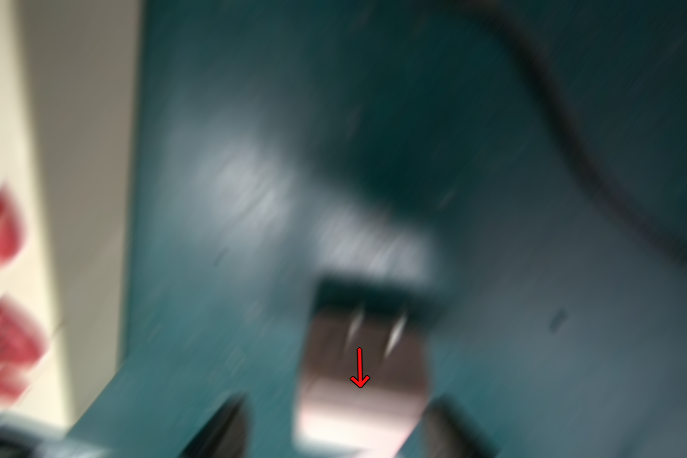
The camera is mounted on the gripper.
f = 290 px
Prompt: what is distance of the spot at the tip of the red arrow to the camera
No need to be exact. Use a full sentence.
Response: Judging by eye, the spot at the tip of the red arrow is 3 inches from the camera.

